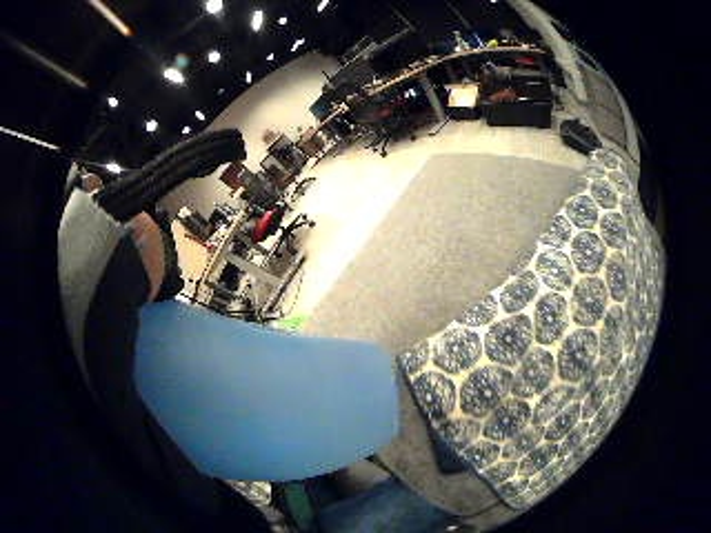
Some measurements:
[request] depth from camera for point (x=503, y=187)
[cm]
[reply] 18.4 cm
